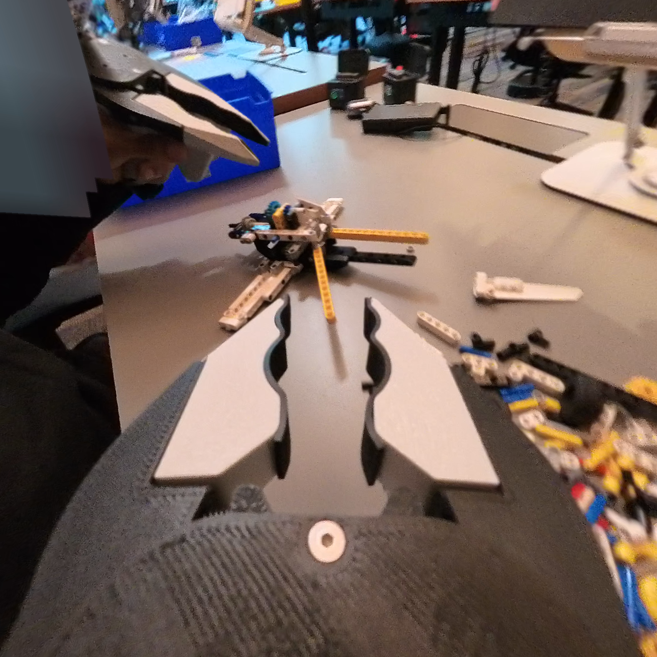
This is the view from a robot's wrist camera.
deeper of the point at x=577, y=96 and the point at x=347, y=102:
The point at x=577, y=96.
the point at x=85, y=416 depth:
25.8 centimeters.
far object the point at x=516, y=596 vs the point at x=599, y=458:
The point at x=599, y=458.
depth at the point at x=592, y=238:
31.0 centimeters.
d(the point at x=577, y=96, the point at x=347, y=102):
300.9 centimeters.
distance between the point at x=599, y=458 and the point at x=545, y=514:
17.1 centimeters.
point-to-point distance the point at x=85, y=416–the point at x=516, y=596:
31.5 centimeters.
